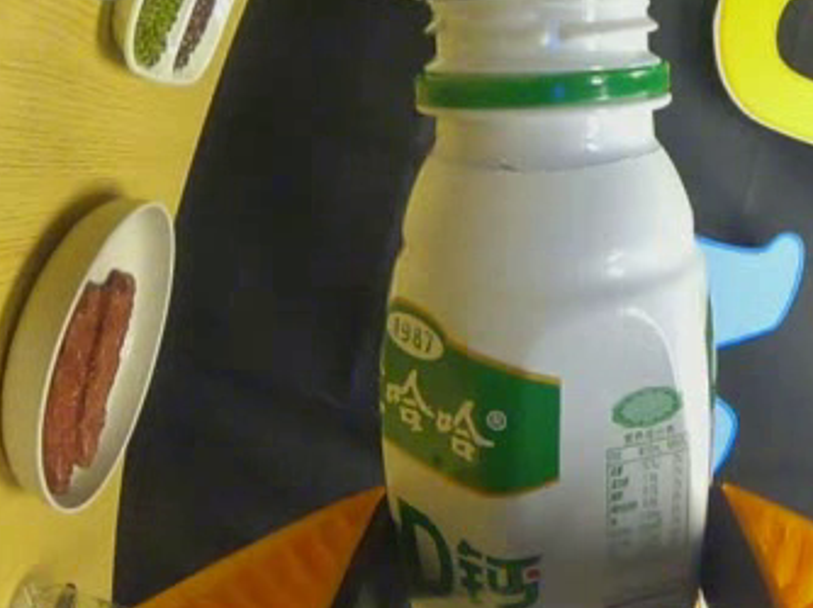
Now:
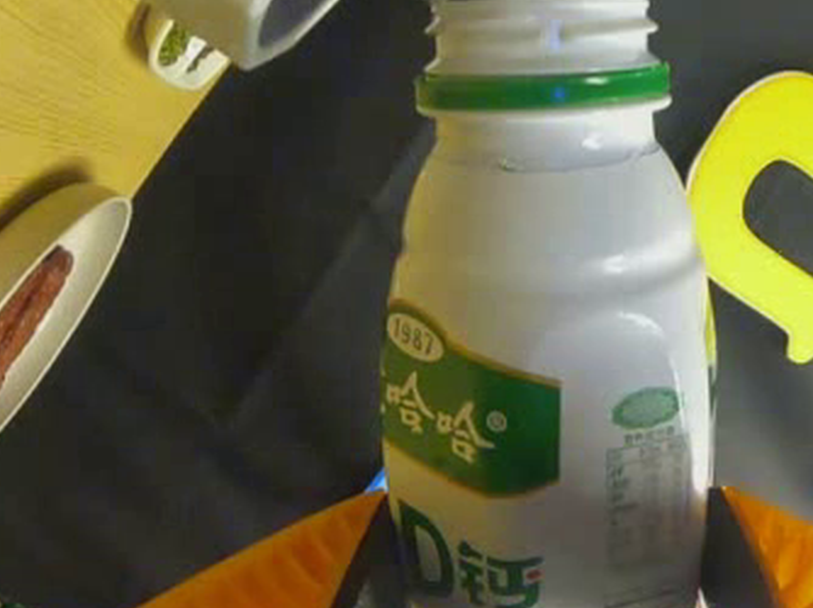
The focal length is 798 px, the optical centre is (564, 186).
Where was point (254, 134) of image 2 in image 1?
[278, 109]
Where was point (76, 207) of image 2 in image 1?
[107, 226]
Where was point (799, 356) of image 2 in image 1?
out of view
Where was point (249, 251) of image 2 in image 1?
[313, 222]
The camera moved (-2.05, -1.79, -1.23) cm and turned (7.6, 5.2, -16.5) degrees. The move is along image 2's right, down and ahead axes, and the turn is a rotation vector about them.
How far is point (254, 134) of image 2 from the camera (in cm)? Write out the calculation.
In image 1: (278, 109)
Lens distortion: too large to triangulate
Depth by eye ≈ 76.0 cm
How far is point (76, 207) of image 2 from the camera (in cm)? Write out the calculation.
In image 1: (107, 226)
Lens distortion: too large to triangulate
Depth by eye ≈ 37.3 cm
